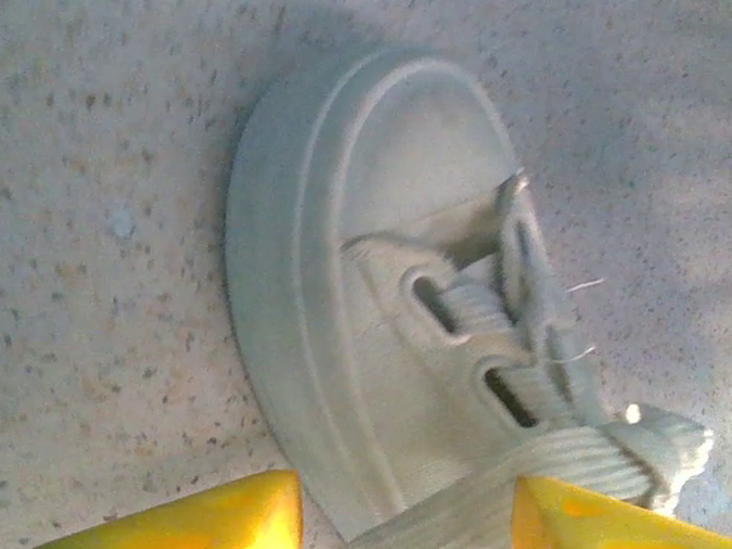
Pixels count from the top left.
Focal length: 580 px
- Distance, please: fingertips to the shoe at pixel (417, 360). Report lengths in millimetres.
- ~60 mm
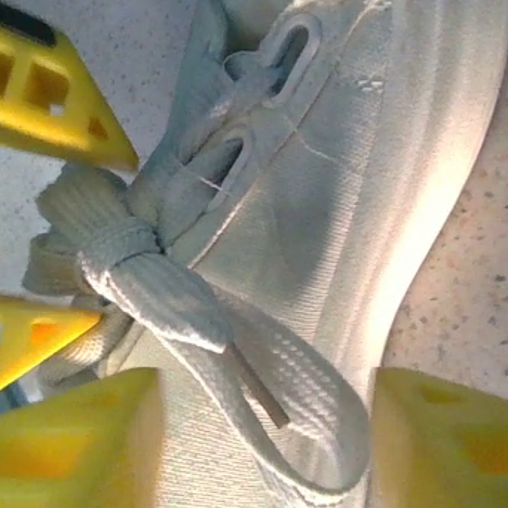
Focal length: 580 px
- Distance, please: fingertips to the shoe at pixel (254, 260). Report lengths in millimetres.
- ~48 mm
